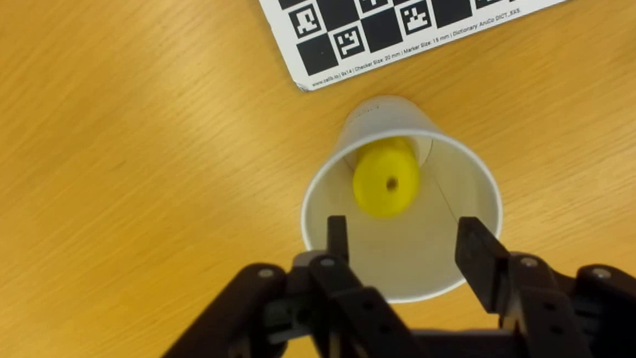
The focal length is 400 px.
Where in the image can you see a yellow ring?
(386, 179)

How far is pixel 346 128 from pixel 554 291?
136 mm

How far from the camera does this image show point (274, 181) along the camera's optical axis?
0.966ft

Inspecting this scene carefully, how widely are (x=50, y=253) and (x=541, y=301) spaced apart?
0.382m

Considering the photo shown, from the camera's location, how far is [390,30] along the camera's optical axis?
232 millimetres

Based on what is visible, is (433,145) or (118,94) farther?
(118,94)

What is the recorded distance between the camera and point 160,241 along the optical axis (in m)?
0.331

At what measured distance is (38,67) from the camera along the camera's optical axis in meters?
0.274

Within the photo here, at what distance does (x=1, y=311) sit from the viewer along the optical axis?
39.2 cm

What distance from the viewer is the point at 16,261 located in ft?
1.176

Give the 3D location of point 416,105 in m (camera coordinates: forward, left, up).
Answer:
(0.258, -0.064, 0.047)

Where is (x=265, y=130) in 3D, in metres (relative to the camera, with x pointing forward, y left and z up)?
(0.277, 0.036, 0.033)

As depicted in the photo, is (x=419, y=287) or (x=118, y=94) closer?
(x=419, y=287)

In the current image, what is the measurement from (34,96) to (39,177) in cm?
6.7

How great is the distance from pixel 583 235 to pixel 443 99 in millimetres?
153

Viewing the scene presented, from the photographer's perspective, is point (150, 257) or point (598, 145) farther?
point (150, 257)

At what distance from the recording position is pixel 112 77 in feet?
0.890

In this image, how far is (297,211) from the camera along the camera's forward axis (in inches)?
12.00
